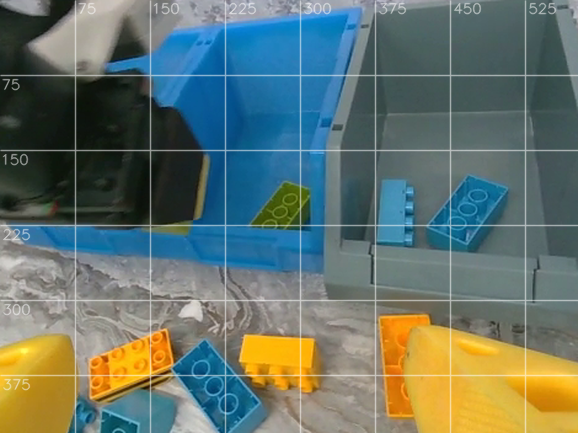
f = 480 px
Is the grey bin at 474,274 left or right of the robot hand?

Right

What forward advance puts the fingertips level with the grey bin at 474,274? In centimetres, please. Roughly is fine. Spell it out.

Sixteen centimetres

